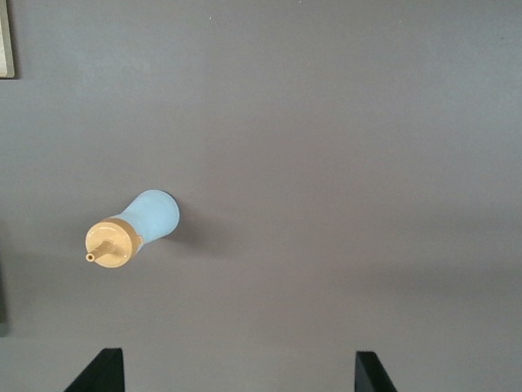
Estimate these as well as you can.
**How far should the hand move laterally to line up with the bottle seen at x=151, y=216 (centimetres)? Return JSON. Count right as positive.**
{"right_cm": -13.2}

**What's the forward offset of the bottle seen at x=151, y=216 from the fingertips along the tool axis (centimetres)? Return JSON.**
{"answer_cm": 33.4}

